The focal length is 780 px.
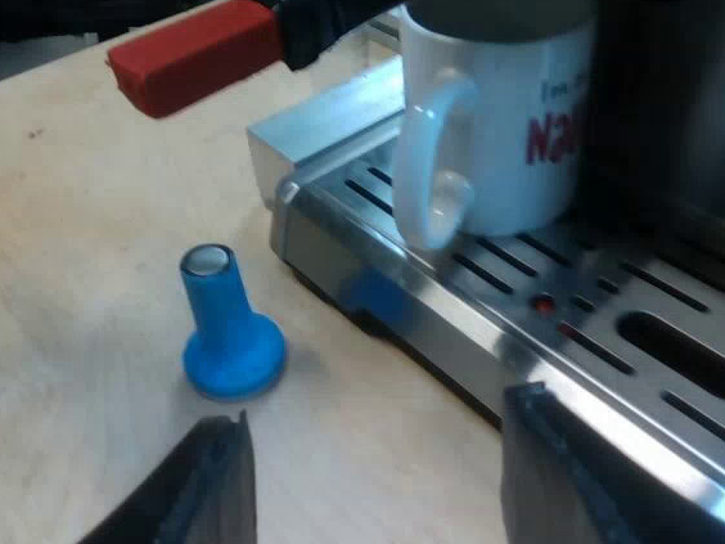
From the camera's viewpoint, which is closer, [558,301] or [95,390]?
[558,301]

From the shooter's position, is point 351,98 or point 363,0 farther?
point 351,98

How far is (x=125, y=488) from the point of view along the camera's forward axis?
34.8 centimetres

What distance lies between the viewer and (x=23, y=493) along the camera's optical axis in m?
0.351

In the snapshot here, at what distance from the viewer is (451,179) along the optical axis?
0.345m

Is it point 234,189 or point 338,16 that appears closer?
point 338,16

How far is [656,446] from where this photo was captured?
10.84 inches

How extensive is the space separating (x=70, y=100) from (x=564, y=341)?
0.456 metres

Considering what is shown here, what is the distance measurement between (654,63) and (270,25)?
0.189 metres

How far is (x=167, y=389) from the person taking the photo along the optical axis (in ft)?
1.271

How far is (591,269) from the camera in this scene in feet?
1.125

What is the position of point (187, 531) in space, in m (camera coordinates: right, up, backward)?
(-0.020, -0.029, -0.089)

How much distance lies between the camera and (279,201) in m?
0.411

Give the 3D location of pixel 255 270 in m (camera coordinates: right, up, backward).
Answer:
(-0.061, 0.001, -0.446)

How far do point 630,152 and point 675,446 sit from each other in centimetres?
15.7

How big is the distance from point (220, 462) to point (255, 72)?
15.7 centimetres

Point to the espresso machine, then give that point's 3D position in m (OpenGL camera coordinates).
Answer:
(698, 127), at (0.144, 0.062, -0.341)

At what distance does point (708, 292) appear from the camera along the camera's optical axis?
326 mm
